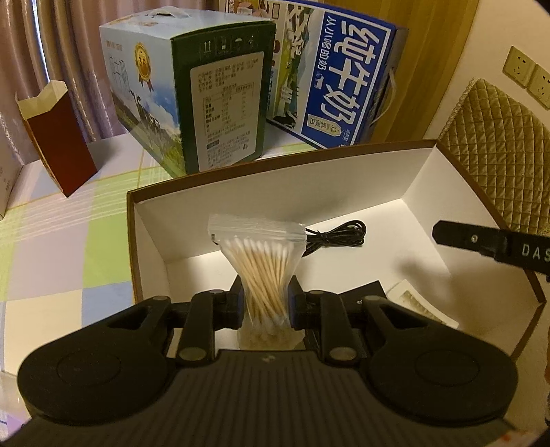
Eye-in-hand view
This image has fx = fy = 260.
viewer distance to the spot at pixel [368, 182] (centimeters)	27.9
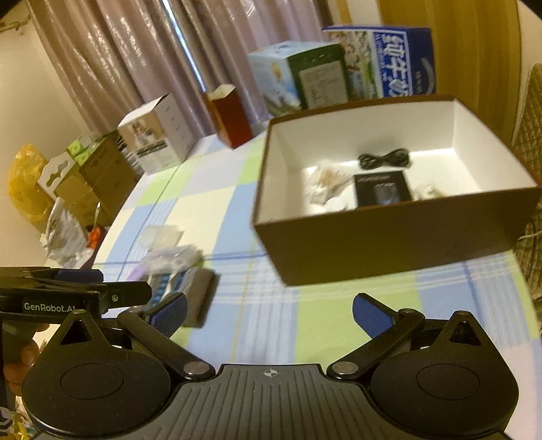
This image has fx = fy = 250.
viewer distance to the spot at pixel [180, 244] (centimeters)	44.6
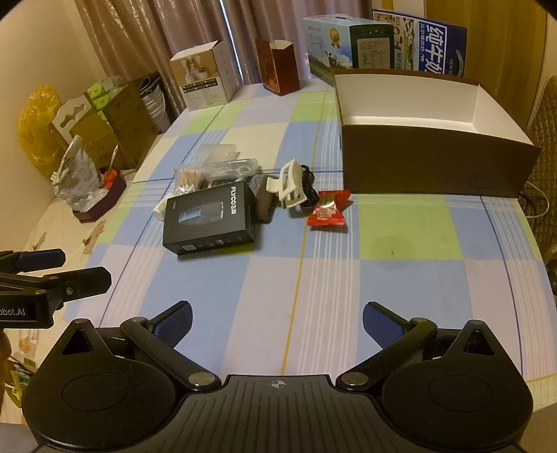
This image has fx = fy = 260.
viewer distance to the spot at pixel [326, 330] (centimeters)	27.6
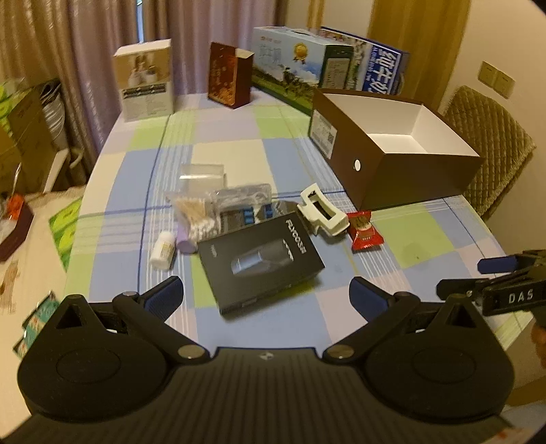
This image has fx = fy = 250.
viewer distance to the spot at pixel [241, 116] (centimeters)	59.5
